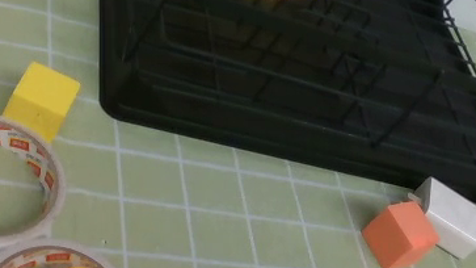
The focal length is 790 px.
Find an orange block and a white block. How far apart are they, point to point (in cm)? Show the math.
Orange block: pixel (400, 233), depth ≈ 58.9 cm
White block: pixel (453, 216), depth ≈ 64.4 cm
Difference across the image ≈ 5.0 cm
Depth difference = 64.4 − 58.9 = 5.5 cm
Total distance = √(difference across the image² + depth difference²) = √(5.0² + 5.5²) = 7.4 cm
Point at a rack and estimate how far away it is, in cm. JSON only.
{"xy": [352, 78], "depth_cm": 71.4}
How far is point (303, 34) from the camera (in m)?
0.551
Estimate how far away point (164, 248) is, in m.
0.514
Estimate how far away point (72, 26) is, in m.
0.620
